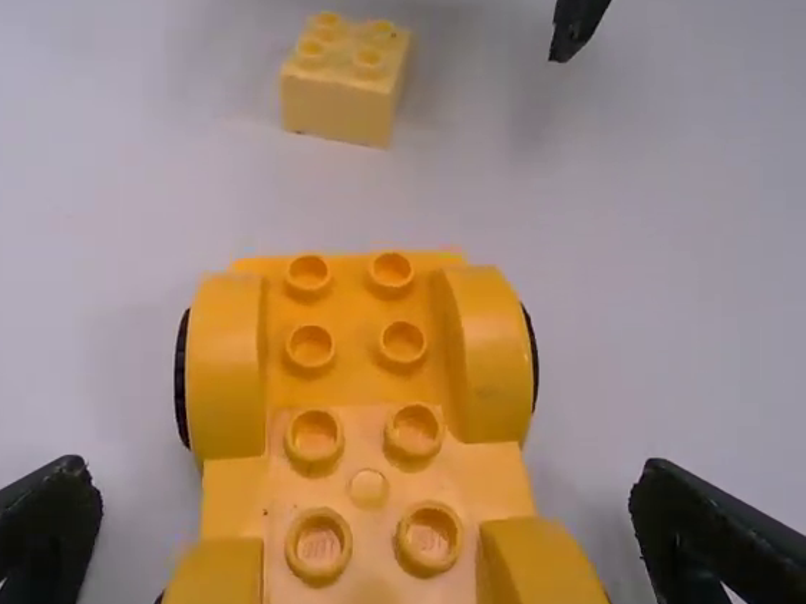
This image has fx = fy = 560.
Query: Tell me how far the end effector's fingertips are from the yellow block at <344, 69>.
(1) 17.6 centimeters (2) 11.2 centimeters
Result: 2
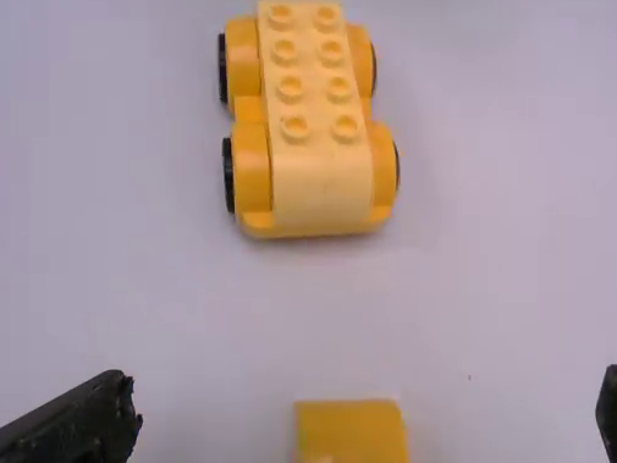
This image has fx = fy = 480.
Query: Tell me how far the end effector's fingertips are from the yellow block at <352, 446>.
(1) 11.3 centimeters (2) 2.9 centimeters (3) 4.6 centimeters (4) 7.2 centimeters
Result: 3
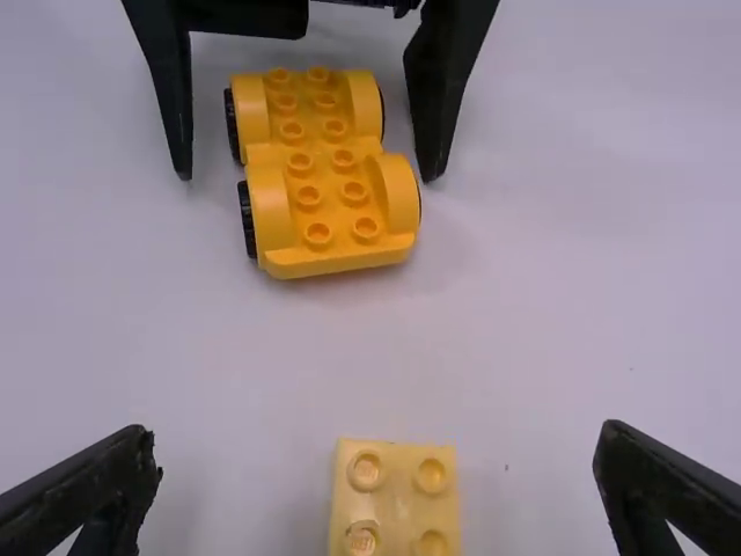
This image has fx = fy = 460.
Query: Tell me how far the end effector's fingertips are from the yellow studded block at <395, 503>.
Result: 2.5 centimeters
